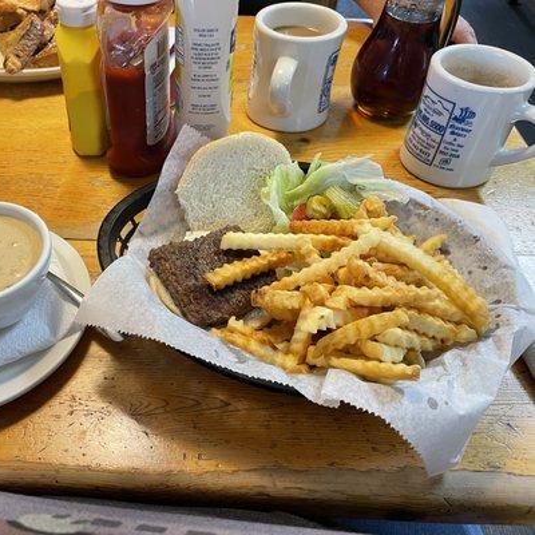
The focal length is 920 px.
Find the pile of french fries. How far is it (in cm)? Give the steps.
Location: (349, 297)
Opposite edges: (210, 284), (486, 308)
Size in pixels = √((486 − 210)² + (308 − 284)²) = 277 px
Real size ≈ 17.3 cm
Distance from the camera = focal length × real size ÷ size in pixels = 920 × 17.3 ÷ 277 = 57.5 cm
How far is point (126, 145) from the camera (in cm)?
75.2
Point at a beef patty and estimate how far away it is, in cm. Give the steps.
Location: (195, 286)
Opposite edges: (153, 249), (252, 306)
Size in pixels = √((252 − 153)² + (306 − 249)²) = 114 px
Real size ≈ 7.7 cm
Distance from the camera = focal length × real size ÷ size in pixels = 920 × 7.7 ÷ 114 = 62.1 cm
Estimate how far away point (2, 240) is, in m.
0.602
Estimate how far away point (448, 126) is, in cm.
73.5
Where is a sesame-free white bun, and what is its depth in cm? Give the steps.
Location: (230, 182)
Opposite edges: (189, 226), (273, 139)
Size in pixels = √((273 − 189)² + (226 − 139)²) = 121 px
Real size ≈ 9.3 cm
Distance from the camera = focal length × real size ÷ size in pixels = 920 × 9.3 ÷ 121 = 70.7 cm
